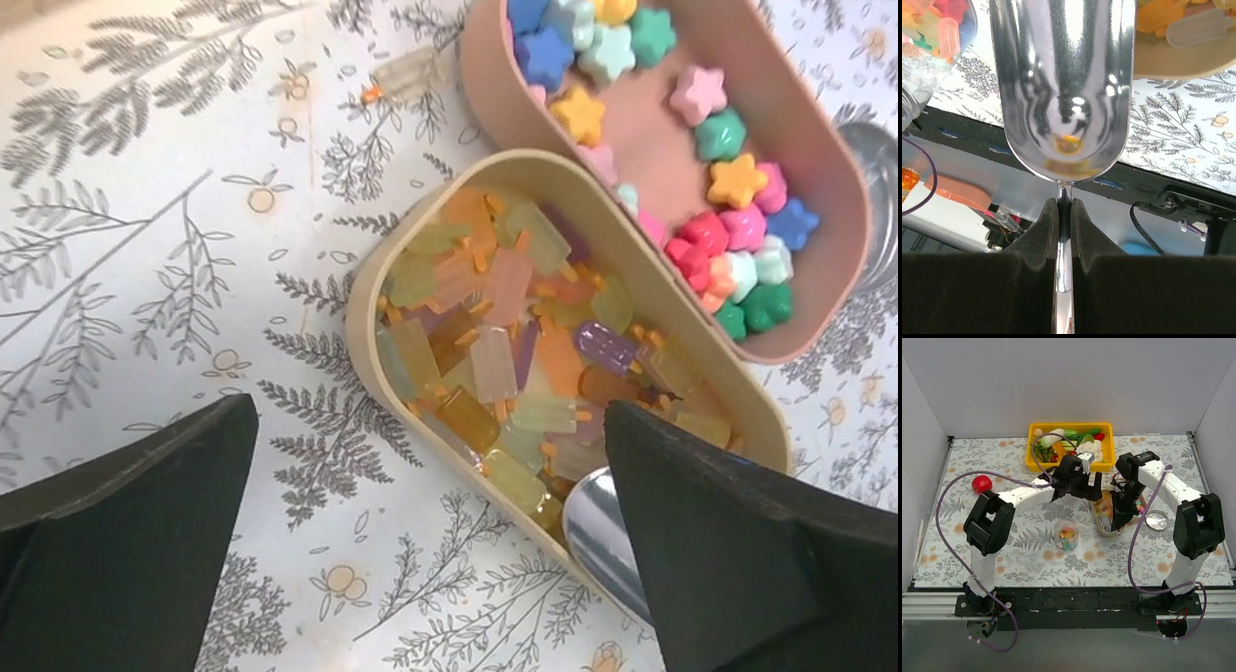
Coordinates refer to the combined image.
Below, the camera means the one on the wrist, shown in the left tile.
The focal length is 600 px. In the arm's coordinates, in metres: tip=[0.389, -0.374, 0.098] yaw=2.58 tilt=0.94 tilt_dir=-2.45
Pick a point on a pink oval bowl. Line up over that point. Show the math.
Pink oval bowl: pixel (485, 60)
Where the gripper would land: (385, 400)
Offset right in the picture ≈ 0.036 m
Offset up in the picture ≈ 0.111 m
Picture right, in the arm's axes = (cos(yaw), sin(yaw)) = (cos(2.58), sin(2.58)) = (-0.846, 0.533)
Picture up, in the arm's axes = (-sin(yaw), cos(yaw)) = (-0.533, -0.846)
Move = offset right · picture right + offset up · picture up = 0.036 · (-0.846, 0.533) + 0.111 · (-0.533, -0.846) = (-0.090, -0.075) m
Goal = tip + move = (0.389, -0.374) + (-0.090, -0.075) = (0.299, -0.449) m
Distance to move = √((-0.090)² + (-0.075)²) = 0.117 m
Lined up to begin with (within 0.02 m)? 0.117 ≥ 0.02, so no
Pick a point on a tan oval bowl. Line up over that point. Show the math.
Tan oval bowl: pixel (366, 298)
Where the gripper would land: (385, 400)
Offset right in the picture ≈ -0.005 m
Offset up in the picture ≈ 0.031 m
Picture right, in the arm's axes = (cos(yaw), sin(yaw)) = (cos(2.58), sin(2.58)) = (-0.846, 0.533)
Picture up, in the arm's axes = (-sin(yaw), cos(yaw)) = (-0.533, -0.846)
Move = offset right · picture right + offset up · picture up = -0.005 · (-0.846, 0.533) + 0.031 · (-0.533, -0.846) = (-0.012, -0.029) m
Goal = tip + move = (0.389, -0.374) + (-0.012, -0.029) = (0.377, -0.403) m
Distance to move = √((-0.012)² + (-0.029)²) = 0.031 m
Lined up to begin with (within 0.02 m)? 0.031 ≥ 0.02, so no
